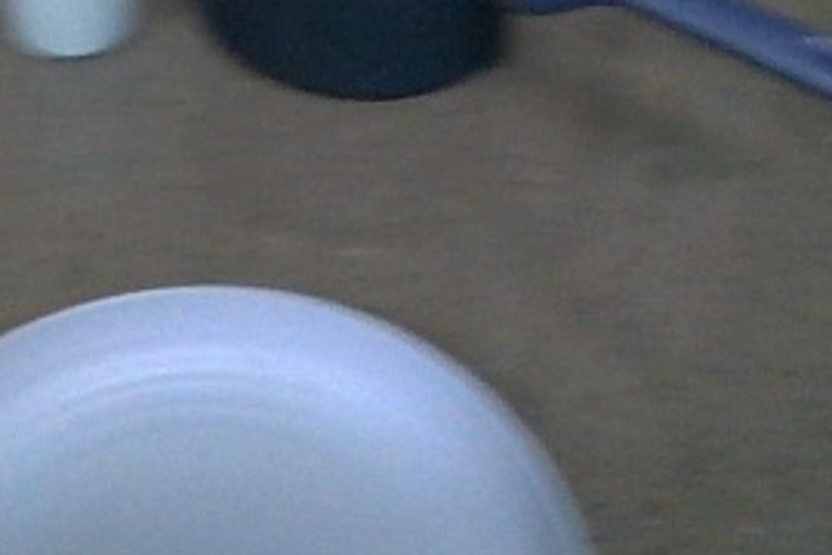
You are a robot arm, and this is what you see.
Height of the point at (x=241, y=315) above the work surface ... 27 mm.
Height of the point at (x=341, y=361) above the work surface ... 22 mm.
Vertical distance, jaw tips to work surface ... 266 mm.
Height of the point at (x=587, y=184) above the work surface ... 0 mm.
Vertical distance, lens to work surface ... 344 mm.
